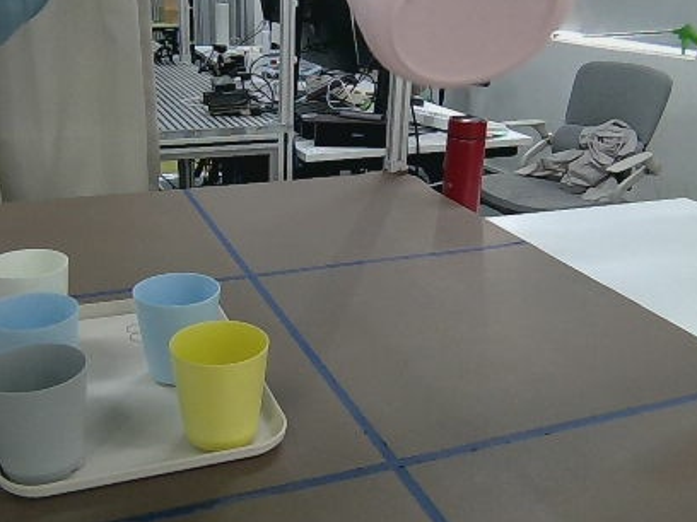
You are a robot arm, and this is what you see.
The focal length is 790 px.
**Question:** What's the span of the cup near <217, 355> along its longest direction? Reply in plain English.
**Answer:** Somewhere around 0.101 metres.

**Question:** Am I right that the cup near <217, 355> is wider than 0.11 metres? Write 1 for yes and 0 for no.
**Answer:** 0

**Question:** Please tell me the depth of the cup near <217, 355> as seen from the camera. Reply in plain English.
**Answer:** That's 0.637 metres.

